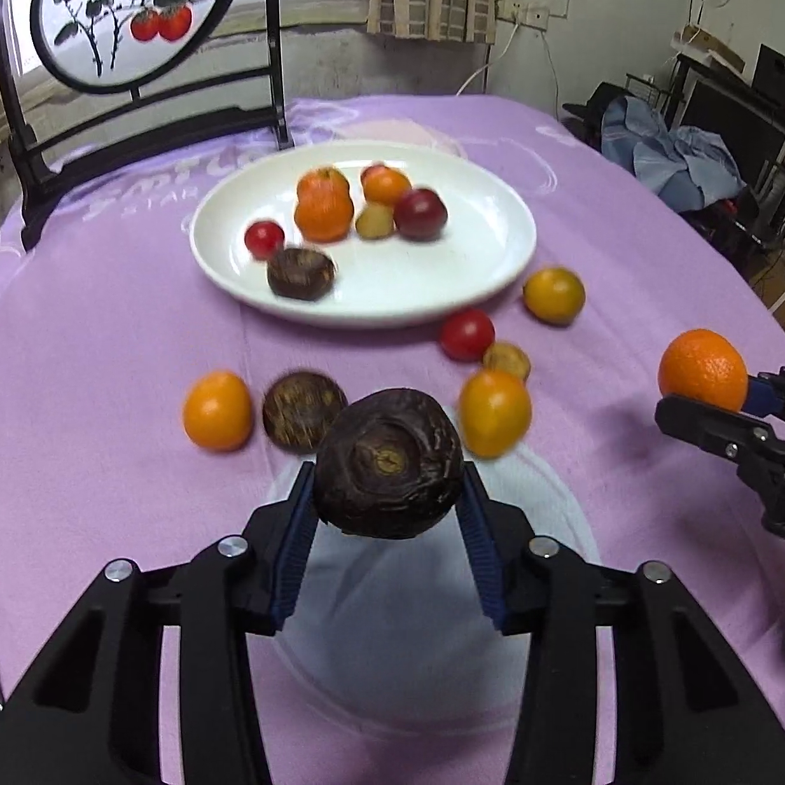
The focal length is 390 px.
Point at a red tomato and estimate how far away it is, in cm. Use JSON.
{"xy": [468, 333], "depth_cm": 21.0}
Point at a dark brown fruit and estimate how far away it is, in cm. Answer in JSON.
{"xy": [390, 456], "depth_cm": 10.4}
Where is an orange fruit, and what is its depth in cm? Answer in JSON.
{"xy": [701, 367], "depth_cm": 11.9}
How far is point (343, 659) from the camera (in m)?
0.130
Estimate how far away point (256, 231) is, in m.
0.245
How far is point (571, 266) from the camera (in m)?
0.280
